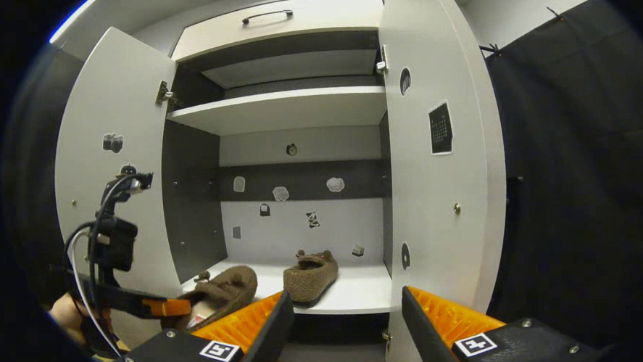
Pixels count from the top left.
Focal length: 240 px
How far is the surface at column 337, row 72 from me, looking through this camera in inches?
25.1 in
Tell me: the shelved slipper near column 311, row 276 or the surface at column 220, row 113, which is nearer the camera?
The shelved slipper near column 311, row 276
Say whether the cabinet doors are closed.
No, the cabinet doors are open.
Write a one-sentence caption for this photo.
A robot's grippers work in front of an open white cabinet with brown slippers at its lower shelf.
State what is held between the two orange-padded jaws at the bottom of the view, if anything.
Nothing
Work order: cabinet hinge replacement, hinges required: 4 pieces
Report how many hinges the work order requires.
The work order requires 4 pieces.
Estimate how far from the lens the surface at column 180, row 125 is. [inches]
19.6 in
